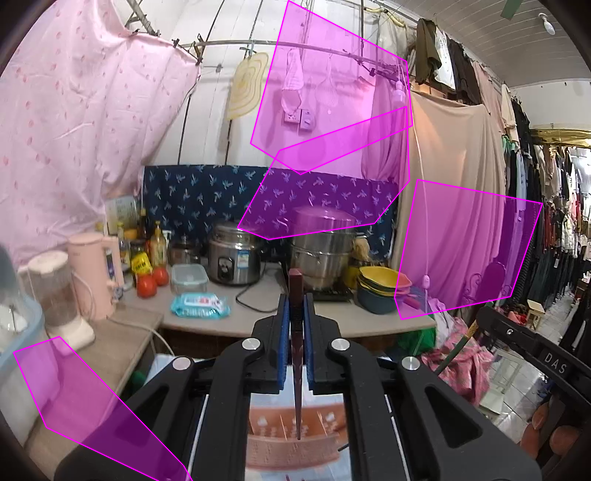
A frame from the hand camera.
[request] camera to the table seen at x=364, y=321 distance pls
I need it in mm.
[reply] The depth is 796 mm.
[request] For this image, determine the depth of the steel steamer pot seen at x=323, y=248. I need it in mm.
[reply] Roughly 869 mm from the viewpoint.
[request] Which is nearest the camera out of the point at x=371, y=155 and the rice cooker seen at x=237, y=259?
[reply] Should be the rice cooker seen at x=237, y=259.
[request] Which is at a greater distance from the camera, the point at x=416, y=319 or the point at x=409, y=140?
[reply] The point at x=409, y=140, it's more distant.
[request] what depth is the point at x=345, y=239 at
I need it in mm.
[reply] 888 mm or so.
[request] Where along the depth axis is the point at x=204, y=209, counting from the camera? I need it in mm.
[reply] 1122 mm.
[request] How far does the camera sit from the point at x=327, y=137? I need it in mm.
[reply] Its depth is about 1240 mm.
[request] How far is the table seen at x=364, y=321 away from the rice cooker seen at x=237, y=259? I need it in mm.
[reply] Looks like 561 mm.
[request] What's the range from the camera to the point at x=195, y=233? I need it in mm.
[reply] That's 1162 mm.
